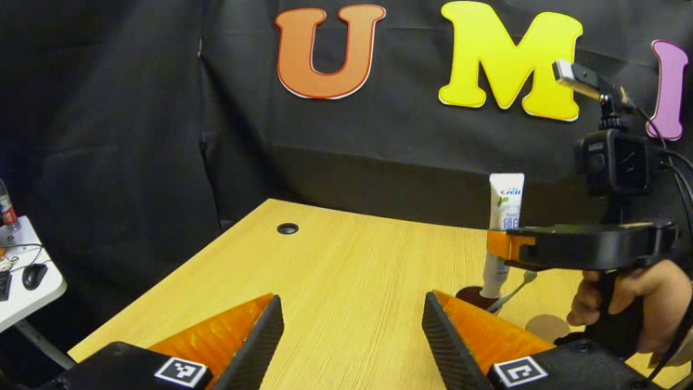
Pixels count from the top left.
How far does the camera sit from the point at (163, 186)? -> 68.3 cm.
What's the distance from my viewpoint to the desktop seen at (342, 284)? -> 52.5 cm.
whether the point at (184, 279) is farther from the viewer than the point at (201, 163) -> No.
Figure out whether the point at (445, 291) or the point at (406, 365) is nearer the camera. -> The point at (406, 365).
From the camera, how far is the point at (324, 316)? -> 44.3 cm.
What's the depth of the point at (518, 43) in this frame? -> 49.6 cm.
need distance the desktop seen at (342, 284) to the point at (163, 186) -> 54.5 cm.
